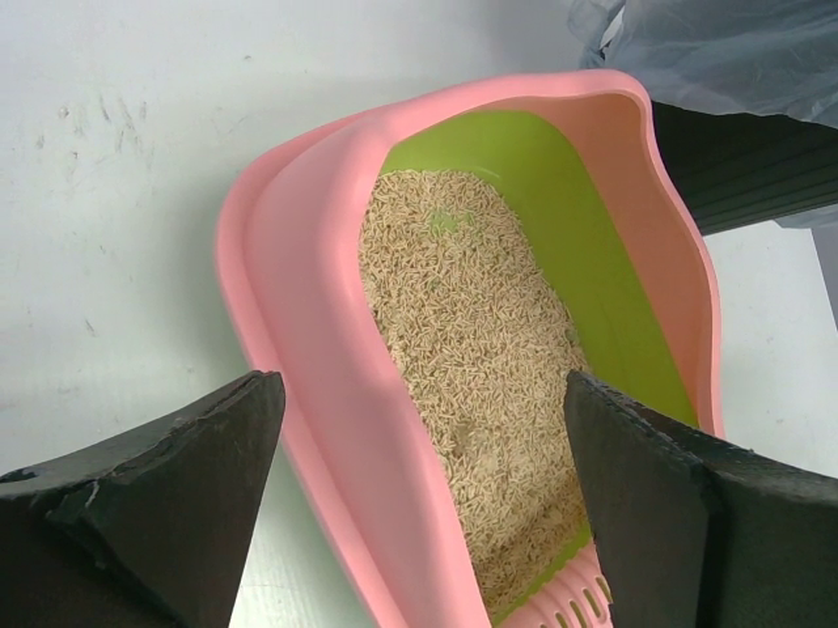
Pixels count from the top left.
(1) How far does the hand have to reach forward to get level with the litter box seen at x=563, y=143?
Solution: 23.7 centimeters
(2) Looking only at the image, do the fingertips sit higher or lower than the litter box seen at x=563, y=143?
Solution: lower
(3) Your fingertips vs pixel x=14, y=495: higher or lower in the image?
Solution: higher
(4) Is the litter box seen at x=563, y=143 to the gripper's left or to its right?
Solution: right
